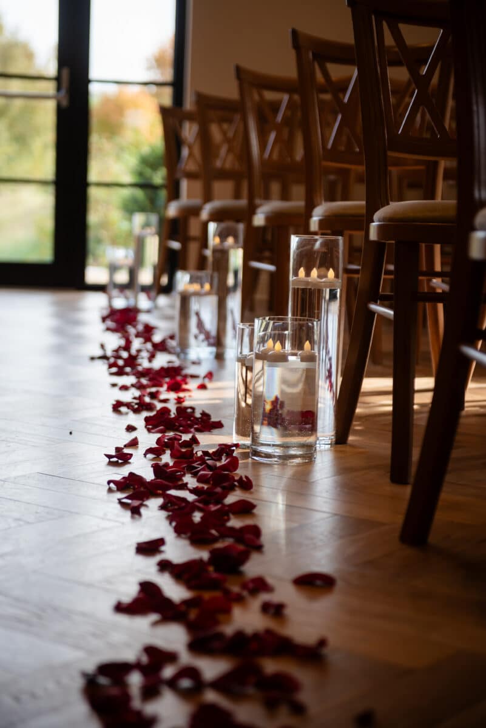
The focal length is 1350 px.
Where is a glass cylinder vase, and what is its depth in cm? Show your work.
Location: (324, 308)
Edges: (313, 235), (331, 443)
Size in pixels = sqrt((331 - 313)^2 + (443 - 235)^2) = 209 px
Actual size: about 40.2 cm
Depth = focal length * actual size / size in pixels = 1350 * 40.2 / 209 = 259.7 cm
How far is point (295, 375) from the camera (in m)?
2.406
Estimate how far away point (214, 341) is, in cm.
389.7
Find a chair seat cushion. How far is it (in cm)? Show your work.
Location: (417, 212)
Edges: (375, 214), (455, 210)
Size in pixels = sqrt((455 - 375)^2 + (214 - 210)^2) = 80 px
Actual size: about 14.2 cm
Depth = focal length * actual size / size in pixels = 1350 * 14.2 / 80 = 239.6 cm
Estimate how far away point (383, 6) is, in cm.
249.8
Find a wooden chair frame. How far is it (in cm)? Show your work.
Location: (270, 168)
Edges: (267, 74), (276, 312)
Size in pixels = sqrt((276 - 267)^2 + (312 - 74)^2) = 238 px
Actual size: about 73.5 cm
Depth = focal length * actual size / size in pixels = 1350 * 73.5 / 238 = 416.9 cm
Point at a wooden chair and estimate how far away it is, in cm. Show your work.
Location: (398, 215)
Edges: (391, 477), (405, 0)
Size in pixels = sqrt((405 - 391)^2 + (477 - 0)^2) = 477 px
Actual size: about 89.9 cm
Depth = focal length * actual size / size in pixels = 1350 * 89.9 / 477 = 254.4 cm
